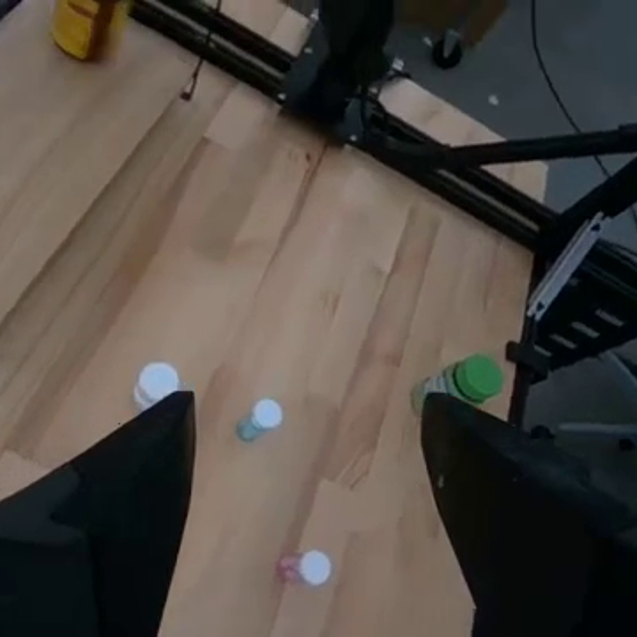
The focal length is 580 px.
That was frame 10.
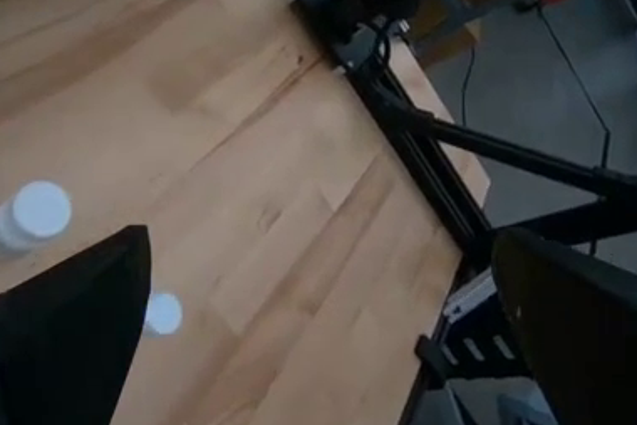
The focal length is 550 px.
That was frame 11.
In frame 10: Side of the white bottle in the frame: left.
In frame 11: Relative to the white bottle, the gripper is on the right.
